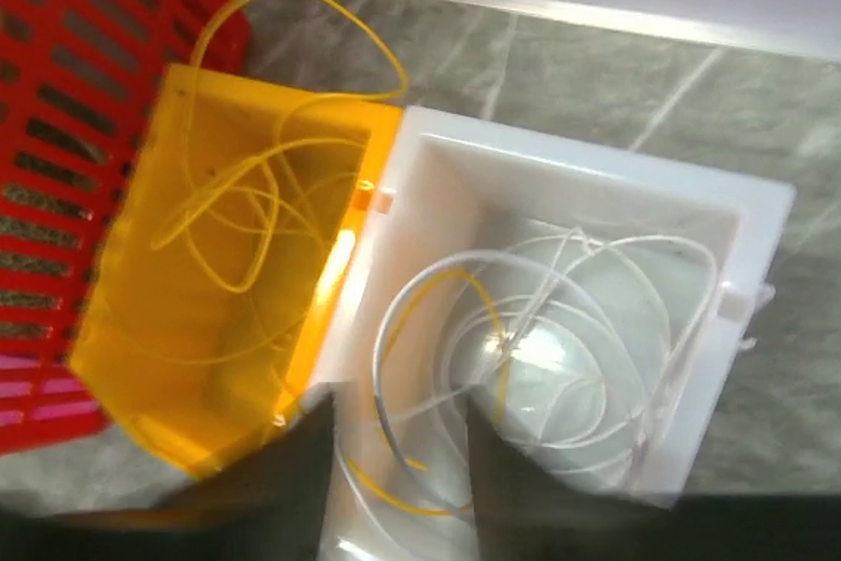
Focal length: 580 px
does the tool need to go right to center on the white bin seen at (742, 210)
yes
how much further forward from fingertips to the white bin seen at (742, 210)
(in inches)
1.7
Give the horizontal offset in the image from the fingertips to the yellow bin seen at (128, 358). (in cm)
left by 13.1
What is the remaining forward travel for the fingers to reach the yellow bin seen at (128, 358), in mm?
77
